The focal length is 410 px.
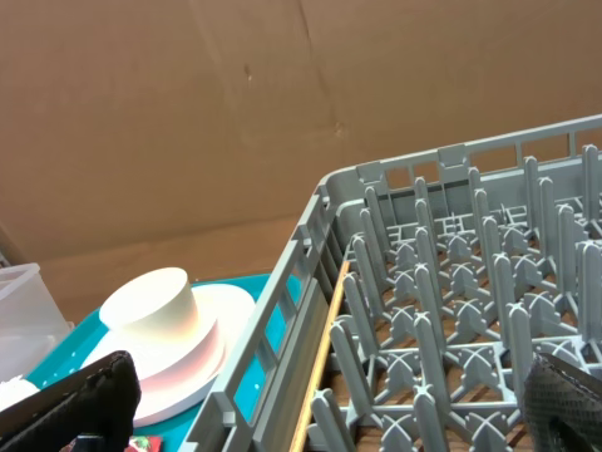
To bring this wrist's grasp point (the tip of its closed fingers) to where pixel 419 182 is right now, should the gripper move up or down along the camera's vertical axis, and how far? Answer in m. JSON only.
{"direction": "up", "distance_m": 0.083}

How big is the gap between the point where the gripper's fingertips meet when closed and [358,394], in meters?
0.198

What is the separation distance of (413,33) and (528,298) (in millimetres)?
358

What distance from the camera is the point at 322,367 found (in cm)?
31.6

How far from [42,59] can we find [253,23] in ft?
1.178

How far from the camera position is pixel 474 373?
27.0 centimetres

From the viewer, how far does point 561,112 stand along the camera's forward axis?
0.494 m

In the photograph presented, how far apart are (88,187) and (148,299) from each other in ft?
1.619

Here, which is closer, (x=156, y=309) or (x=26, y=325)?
(x=156, y=309)

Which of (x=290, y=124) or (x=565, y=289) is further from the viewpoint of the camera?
(x=290, y=124)

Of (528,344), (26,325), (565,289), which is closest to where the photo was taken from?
(528,344)

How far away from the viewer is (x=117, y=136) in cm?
68.9

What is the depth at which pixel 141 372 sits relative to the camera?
340 millimetres

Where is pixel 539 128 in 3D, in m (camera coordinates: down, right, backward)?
(-0.100, 0.245, -0.398)

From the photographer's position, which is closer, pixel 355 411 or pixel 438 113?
pixel 355 411

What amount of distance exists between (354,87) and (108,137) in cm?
42.0

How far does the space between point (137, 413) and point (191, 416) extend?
0.144 ft

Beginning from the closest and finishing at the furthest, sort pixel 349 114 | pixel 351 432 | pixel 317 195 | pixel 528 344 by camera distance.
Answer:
pixel 528 344 < pixel 351 432 < pixel 317 195 < pixel 349 114

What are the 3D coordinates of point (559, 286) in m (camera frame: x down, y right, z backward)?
(0.049, 0.209, -0.313)

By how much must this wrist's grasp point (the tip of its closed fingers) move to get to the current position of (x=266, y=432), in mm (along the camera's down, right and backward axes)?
(89, -27, -151)

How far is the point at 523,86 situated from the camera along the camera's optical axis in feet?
1.615

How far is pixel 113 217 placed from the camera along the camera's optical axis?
0.778m

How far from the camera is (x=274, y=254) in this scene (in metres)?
0.575

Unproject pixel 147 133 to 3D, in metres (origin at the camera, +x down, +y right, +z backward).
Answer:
(-0.148, -0.245, -0.670)

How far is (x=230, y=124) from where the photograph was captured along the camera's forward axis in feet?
2.046

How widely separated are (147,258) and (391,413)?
554 millimetres

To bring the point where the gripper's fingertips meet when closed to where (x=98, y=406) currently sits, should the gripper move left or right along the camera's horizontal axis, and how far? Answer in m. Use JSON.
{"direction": "left", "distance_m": 0.047}
